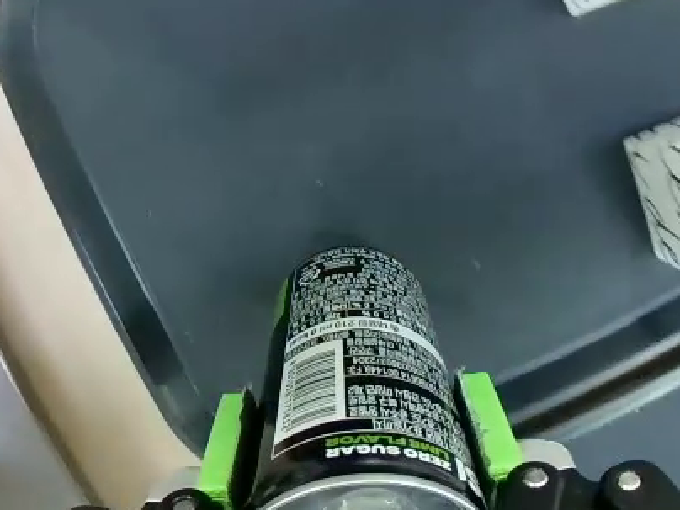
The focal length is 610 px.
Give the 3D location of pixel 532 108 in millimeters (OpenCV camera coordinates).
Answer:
(77, -58, 231)

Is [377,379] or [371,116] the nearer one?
[377,379]

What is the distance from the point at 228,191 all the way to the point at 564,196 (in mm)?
135

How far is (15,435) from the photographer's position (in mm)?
240

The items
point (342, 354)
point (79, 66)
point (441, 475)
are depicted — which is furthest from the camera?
point (79, 66)

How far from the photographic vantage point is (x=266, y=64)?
0.22 meters

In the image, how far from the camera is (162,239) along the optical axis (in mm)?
226

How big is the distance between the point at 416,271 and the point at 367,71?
0.08 meters

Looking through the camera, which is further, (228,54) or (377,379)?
(228,54)

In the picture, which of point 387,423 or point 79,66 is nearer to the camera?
point 387,423

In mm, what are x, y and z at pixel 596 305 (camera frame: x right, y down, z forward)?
(113, 23, 253)

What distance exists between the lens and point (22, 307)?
22.8cm

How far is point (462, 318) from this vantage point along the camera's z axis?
246mm

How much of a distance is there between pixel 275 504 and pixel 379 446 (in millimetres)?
21

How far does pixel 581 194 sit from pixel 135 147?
0.18 m

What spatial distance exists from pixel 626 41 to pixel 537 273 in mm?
106

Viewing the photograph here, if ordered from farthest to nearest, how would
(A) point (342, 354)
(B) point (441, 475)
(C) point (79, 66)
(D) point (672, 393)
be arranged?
(D) point (672, 393)
(C) point (79, 66)
(A) point (342, 354)
(B) point (441, 475)

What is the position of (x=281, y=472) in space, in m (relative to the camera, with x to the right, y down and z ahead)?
(-0.010, 0.040, 0.108)

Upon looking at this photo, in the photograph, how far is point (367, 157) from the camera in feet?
0.75

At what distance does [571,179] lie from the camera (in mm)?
238

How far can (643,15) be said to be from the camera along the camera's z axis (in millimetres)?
225

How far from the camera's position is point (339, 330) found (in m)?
0.14

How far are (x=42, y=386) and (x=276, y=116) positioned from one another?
0.15 meters
